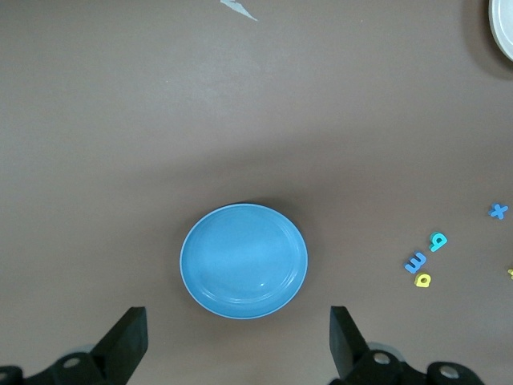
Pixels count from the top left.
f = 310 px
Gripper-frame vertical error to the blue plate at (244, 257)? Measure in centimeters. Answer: You'd move 6.5 cm down.
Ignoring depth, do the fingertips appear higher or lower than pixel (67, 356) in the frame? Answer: The fingertips are higher in the frame.
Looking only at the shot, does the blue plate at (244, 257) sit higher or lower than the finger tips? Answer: In the shot, the blue plate at (244, 257) appears higher than the finger tips.
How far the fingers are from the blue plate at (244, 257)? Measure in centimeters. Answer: About 33.7 cm straight-line.
